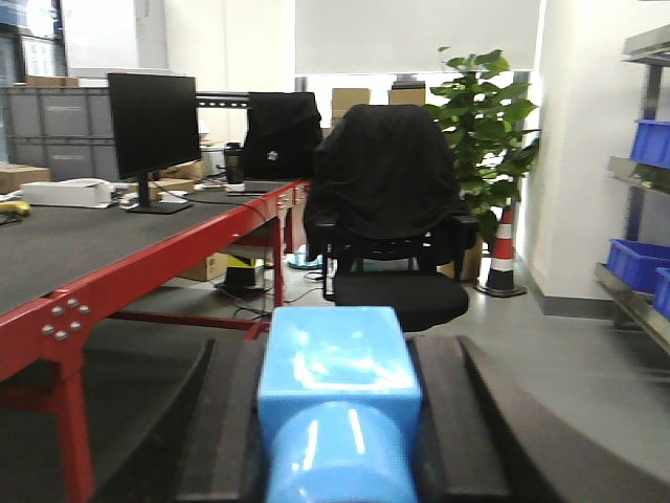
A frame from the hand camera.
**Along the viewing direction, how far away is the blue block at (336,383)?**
Approx. 0.09 m

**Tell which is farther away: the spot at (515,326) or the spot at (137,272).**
The spot at (515,326)

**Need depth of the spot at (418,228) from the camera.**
Approx. 2.10 m

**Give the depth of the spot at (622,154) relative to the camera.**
Approx. 2.44 m

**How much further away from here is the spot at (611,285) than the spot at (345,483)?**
Approx. 2.22 m

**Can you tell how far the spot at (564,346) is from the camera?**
Approx. 2.40 m

